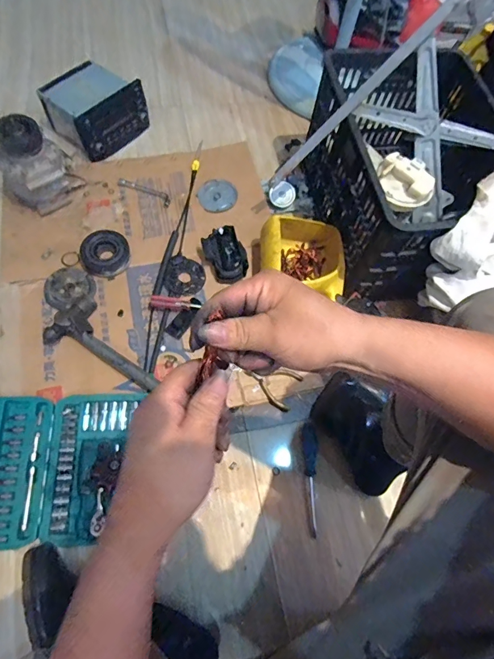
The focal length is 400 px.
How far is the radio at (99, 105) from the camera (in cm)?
103.1
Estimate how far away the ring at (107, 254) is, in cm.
88.7
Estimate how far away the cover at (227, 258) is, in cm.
89.0
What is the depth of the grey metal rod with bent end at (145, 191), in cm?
99.2
